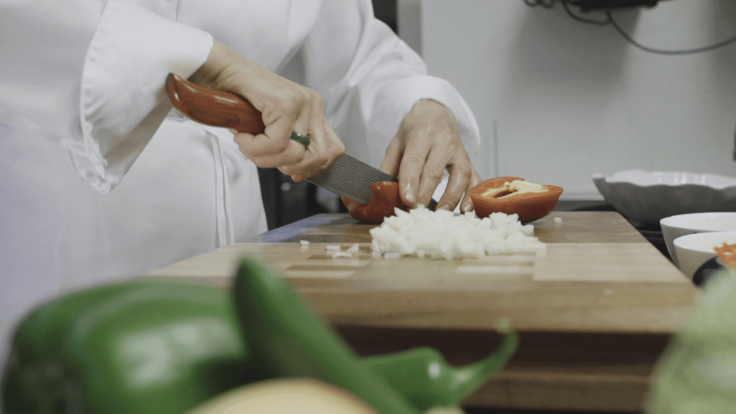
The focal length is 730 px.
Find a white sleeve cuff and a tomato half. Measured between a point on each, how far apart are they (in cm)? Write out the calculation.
White sleeve cuff: at (403, 105), depth ≈ 81.9 cm
Tomato half: at (514, 198), depth ≈ 66.9 cm
Offset across the image ≈ 14.2 cm
Depth offset = 81.9 − 66.9 = 15.0 cm
Straight-line distance = √(offset across the image² + depth offset²) = √(14.2² + 15.0²) = 20.7 cm
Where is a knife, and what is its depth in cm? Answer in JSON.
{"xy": [252, 122], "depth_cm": 58.7}
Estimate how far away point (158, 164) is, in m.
0.713
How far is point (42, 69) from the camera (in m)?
0.544
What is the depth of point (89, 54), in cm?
52.8
